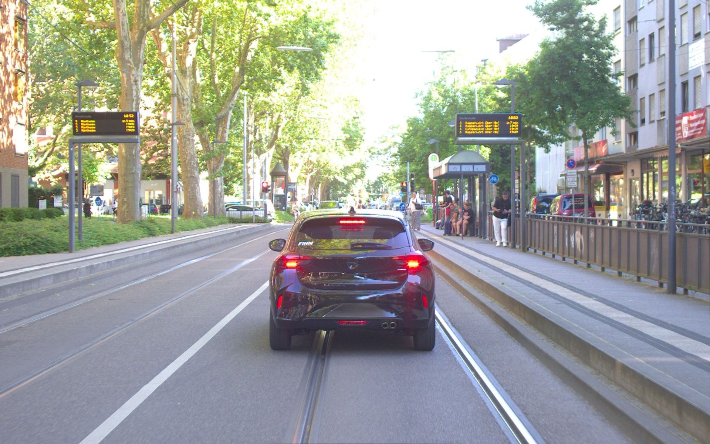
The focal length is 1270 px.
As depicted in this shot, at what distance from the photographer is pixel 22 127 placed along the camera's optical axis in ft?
233

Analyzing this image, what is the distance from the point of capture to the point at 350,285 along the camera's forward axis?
1213 centimetres

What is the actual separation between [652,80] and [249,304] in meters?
45.3

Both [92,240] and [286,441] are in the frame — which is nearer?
[286,441]

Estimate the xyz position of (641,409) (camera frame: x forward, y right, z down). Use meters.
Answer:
(8.55, 1.95, 1.28)

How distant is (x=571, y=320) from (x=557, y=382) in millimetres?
2182

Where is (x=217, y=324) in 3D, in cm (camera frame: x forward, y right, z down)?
(1558, -167, 131)

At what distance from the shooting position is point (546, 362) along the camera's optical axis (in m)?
11.9

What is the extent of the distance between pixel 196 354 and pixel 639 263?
10038 millimetres

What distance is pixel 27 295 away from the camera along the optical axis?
18.8m

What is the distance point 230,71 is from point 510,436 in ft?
236

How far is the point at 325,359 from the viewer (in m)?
12.4

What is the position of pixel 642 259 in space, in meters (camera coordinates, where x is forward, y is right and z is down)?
(20.21, 4.63, 0.67)

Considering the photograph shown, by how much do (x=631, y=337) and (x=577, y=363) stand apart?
2.01ft

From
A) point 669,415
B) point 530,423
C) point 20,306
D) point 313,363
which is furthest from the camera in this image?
point 20,306

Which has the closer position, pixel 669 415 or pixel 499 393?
pixel 669 415

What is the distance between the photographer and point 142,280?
24.7 m

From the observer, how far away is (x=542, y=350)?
41.1 ft

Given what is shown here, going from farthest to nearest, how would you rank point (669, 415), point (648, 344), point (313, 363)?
point (313, 363) > point (648, 344) > point (669, 415)

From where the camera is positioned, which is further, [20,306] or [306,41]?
[306,41]

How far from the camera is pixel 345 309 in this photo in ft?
39.5

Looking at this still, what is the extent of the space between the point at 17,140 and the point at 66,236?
39450 mm

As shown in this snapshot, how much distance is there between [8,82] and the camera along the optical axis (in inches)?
2698
